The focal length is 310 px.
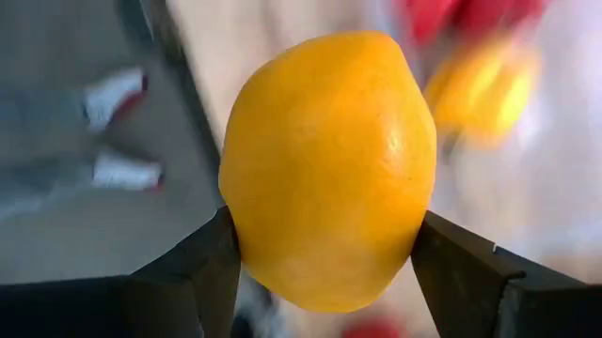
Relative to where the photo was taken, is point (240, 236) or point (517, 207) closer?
point (240, 236)

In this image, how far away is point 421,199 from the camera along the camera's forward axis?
8.2cm

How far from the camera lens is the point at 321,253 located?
0.080m

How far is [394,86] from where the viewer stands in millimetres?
75

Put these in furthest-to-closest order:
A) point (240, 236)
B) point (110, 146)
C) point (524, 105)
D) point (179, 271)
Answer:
point (110, 146) > point (524, 105) > point (240, 236) > point (179, 271)

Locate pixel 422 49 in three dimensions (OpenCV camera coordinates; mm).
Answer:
(108, -113, 284)

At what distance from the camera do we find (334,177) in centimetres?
7.4

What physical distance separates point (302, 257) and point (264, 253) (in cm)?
1.1

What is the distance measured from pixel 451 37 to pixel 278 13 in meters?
0.162

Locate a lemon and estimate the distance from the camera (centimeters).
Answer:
(328, 169), 7.4 centimeters

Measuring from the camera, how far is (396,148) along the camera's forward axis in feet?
0.243

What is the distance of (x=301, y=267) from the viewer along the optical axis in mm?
82

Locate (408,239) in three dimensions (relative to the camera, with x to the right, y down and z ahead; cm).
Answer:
(2.9, 2.0, 8.7)

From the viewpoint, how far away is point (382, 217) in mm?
77

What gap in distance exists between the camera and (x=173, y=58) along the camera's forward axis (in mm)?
313

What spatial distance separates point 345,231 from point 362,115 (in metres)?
0.029

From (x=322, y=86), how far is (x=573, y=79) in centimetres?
33.8

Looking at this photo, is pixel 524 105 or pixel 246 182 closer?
pixel 246 182
